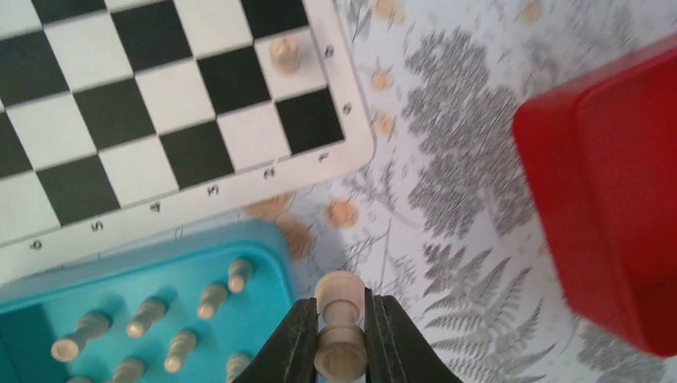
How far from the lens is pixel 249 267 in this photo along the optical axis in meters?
0.223

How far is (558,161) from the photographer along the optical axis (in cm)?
21.3

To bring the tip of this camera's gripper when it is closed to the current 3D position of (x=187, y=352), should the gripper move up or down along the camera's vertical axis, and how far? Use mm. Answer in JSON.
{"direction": "down", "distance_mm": 67}

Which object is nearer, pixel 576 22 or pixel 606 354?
pixel 576 22

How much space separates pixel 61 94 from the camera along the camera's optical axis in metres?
0.200

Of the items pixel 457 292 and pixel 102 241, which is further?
pixel 457 292

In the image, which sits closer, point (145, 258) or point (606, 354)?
point (145, 258)

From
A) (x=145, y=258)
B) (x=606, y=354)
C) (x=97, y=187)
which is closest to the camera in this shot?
(x=145, y=258)

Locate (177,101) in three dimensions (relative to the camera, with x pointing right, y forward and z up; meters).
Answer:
(-0.100, 0.210, 0.057)

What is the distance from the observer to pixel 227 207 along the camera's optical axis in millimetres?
222

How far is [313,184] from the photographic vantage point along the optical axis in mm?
230

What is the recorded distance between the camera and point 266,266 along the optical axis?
0.230 metres

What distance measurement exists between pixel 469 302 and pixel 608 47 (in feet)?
0.703

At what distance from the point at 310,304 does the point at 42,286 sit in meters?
0.173

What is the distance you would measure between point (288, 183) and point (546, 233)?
0.646ft

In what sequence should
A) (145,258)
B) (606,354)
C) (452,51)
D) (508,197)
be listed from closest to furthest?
(145,258) → (452,51) → (508,197) → (606,354)

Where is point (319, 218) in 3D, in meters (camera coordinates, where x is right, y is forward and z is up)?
(-0.014, 0.233, -0.016)

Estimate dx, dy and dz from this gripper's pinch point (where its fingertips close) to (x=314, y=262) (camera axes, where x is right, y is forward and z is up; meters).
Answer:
(-0.020, 0.142, -0.013)

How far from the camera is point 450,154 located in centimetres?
24.1

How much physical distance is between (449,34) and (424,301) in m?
0.189

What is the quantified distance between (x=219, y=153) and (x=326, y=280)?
0.141 meters

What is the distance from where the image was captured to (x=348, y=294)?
10.2 cm

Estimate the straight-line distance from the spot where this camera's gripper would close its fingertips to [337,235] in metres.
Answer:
0.142

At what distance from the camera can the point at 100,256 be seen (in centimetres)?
21.5

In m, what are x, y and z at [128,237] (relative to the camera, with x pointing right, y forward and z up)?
(-0.134, 0.216, -0.027)

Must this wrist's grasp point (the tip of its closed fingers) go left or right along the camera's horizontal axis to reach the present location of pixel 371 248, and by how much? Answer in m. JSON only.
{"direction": "right", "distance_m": 0.020}

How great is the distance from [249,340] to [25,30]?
0.229m
